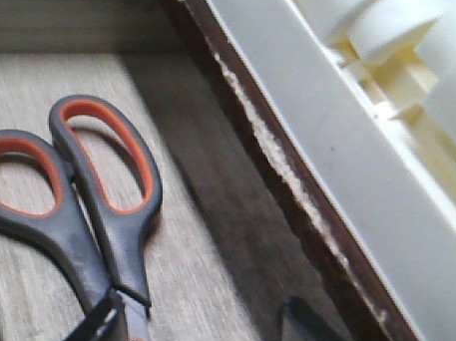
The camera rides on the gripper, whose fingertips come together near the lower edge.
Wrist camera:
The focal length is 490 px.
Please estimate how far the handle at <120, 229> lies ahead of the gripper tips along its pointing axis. 9.0 cm.
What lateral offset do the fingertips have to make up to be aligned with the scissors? Left by 5.9 cm.
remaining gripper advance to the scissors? 8.3 cm.
